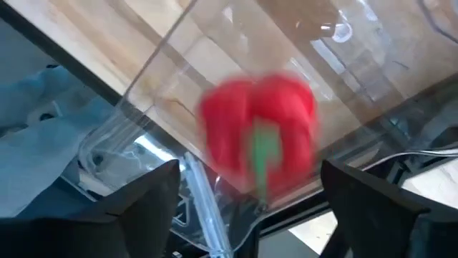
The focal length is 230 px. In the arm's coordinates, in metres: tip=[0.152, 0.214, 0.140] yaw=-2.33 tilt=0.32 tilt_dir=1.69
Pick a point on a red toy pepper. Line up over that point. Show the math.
Red toy pepper: at (266, 106)
Where the gripper would land: (275, 63)
Gap right in the image ≈ 0.000 m
Gap up in the image ≈ 0.013 m (as if seen from straight overhead; perspective puts the point's pixel below the landing spot)
Image right, in the arm's axes = (cos(yaw), sin(yaw)) = (cos(-2.33), sin(-2.33)) = (-0.688, -0.725)
Image up, in the arm's axes = (-sin(yaw), cos(yaw)) = (0.725, -0.688)
Move = gap right · image right + gap up · image up = 0.000 · (-0.688, -0.725) + 0.013 · (0.725, -0.688) = (0.009, -0.009) m
New position = tip + move = (0.152, 0.214) + (0.009, -0.009) = (0.161, 0.205) m
Distance to move = √(0.009² + (-0.009)²) = 0.013 m
Lined up before the move (within 0.02 m)? 0.013 < 0.02, so yes
